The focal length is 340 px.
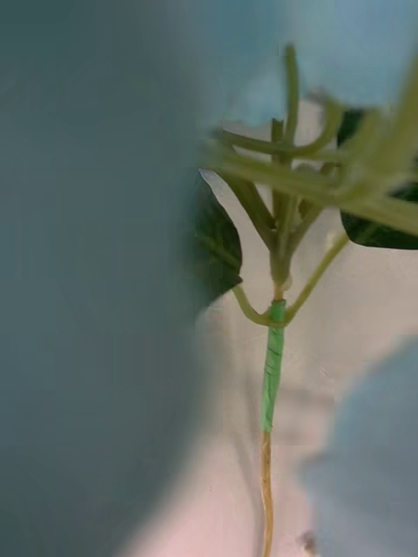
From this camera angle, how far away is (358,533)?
0.133 meters

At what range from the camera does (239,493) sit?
0.127m

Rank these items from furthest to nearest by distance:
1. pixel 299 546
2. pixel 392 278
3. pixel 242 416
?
1. pixel 299 546
2. pixel 242 416
3. pixel 392 278

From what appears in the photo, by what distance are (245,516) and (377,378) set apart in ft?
0.256

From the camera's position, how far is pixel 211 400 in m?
0.111

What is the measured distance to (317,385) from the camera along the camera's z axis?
0.351 ft

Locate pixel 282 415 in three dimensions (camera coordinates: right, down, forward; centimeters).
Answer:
(2.5, 4.5, 11.2)

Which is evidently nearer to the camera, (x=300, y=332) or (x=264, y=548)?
(x=300, y=332)

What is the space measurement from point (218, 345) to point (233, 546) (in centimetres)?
9.8

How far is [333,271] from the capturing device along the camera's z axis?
9.3 cm

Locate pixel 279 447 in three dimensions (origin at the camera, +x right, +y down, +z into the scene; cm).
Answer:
(2.5, 5.9, 11.8)

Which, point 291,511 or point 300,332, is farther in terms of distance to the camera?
point 291,511

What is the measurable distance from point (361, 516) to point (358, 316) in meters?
0.088

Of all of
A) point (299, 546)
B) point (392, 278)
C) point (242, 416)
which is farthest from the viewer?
point (299, 546)

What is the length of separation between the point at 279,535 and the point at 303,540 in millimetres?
10

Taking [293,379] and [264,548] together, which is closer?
[293,379]

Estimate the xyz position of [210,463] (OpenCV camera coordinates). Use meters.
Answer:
(0.001, 0.066, 0.122)

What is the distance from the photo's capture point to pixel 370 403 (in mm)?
109

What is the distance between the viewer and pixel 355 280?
9.3cm

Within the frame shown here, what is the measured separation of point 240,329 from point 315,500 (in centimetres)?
8.0

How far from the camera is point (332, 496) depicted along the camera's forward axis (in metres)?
0.126

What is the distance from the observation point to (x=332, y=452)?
4.63 inches

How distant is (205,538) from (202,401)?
72 millimetres
